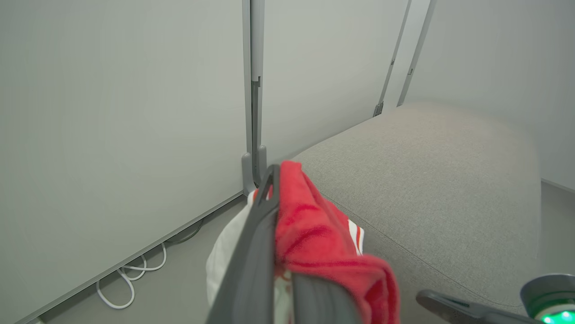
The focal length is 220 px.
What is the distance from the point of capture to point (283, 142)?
93.9 cm

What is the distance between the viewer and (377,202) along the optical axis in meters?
0.453

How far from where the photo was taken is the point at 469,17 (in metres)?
1.045

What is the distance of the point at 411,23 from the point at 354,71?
0.531 meters

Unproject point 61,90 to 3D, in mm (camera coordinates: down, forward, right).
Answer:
(-117, 372, -405)

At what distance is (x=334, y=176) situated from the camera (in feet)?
1.721

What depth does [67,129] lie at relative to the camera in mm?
400

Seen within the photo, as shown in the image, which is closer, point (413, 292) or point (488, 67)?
point (413, 292)

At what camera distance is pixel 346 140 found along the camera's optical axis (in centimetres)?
67.7

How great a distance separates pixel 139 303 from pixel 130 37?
664mm

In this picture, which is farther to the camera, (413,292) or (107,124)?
(107,124)

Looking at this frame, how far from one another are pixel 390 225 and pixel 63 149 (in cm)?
65.2

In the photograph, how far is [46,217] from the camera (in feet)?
1.392

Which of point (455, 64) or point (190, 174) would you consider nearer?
point (190, 174)

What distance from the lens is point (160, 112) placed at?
519mm

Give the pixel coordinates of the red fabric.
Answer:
[314,233]

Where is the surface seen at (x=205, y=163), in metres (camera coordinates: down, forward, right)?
(0.022, 0.678, -0.254)

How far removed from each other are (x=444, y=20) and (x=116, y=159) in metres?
1.580
